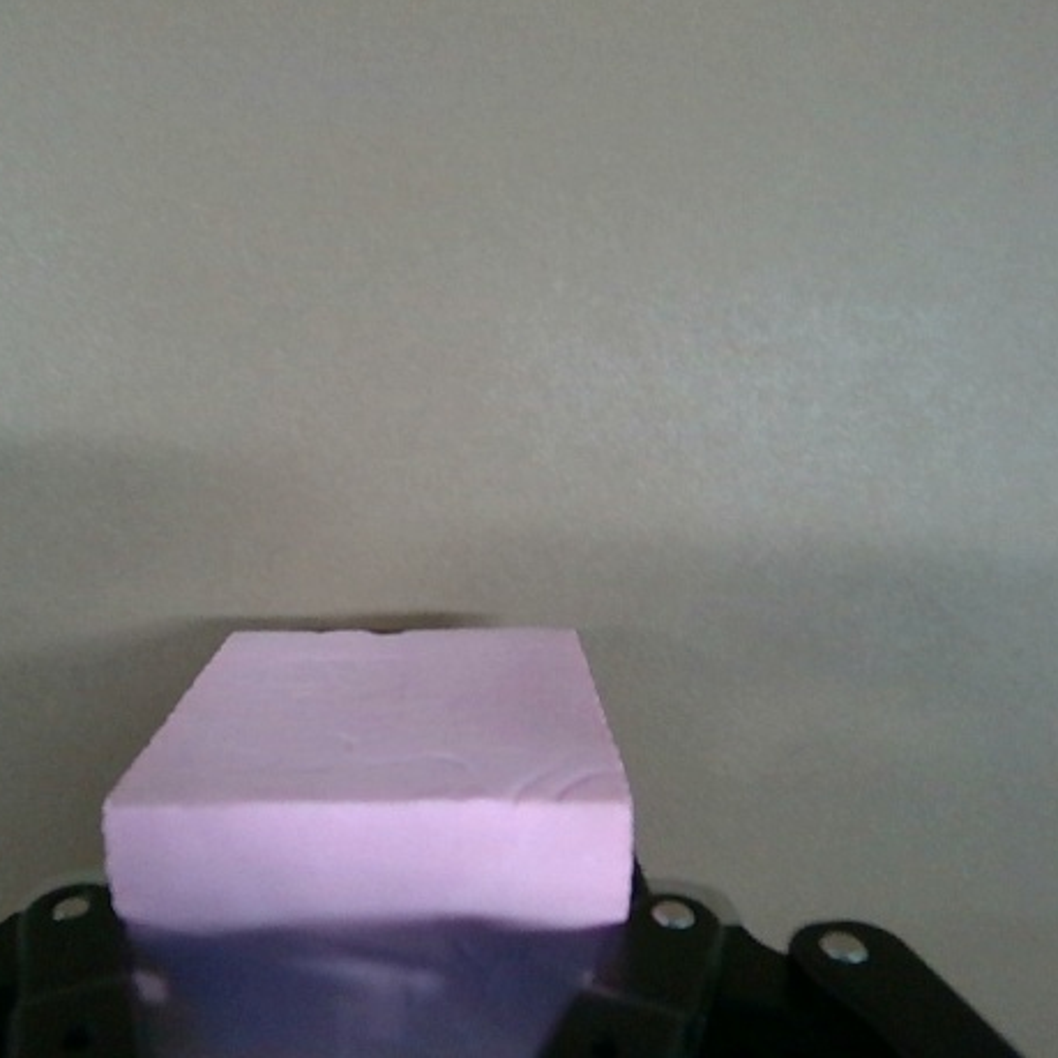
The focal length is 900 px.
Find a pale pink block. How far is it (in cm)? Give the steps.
Position in the image: (339, 775)
Edge pixels: (118, 783), (625, 777)
Span in the image = sqrt((625 - 118)**2 + (783 - 777)**2) = 507 px
True span ~ 6.3 cm
Depth = focal length * true span / span in the image = 900 * 6.3 / 507 = 11.2 cm
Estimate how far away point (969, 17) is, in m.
0.188
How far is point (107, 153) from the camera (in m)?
0.170
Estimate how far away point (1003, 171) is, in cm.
19.2
